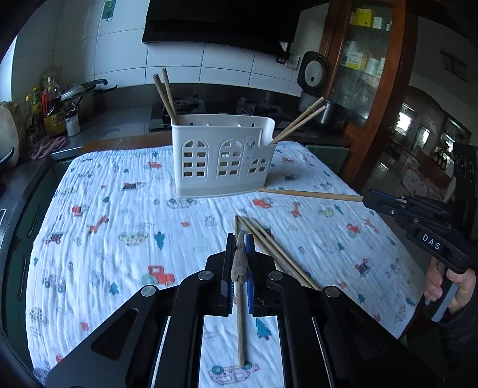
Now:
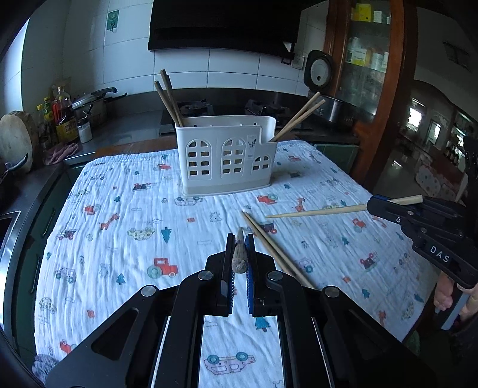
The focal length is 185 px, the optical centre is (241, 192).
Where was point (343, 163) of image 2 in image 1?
[332, 165]
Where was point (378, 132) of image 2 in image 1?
[370, 136]
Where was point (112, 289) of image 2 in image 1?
[105, 300]
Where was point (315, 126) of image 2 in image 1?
[306, 127]
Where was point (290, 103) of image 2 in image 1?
[282, 103]
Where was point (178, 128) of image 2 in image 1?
[174, 126]
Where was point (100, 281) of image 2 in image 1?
[92, 290]
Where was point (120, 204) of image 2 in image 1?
[109, 205]
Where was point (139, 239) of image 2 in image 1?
[132, 245]
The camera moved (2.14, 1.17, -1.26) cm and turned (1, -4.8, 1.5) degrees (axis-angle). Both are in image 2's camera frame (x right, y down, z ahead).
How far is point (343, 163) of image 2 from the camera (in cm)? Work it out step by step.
Match in image 1: (332, 165)
Lens distortion: too large to triangulate
Depth by eye ≈ 98.2 cm
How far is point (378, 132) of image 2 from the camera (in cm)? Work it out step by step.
Match in image 1: (370, 136)
Lens distortion: too large to triangulate
Depth by eye ≈ 83.5 cm
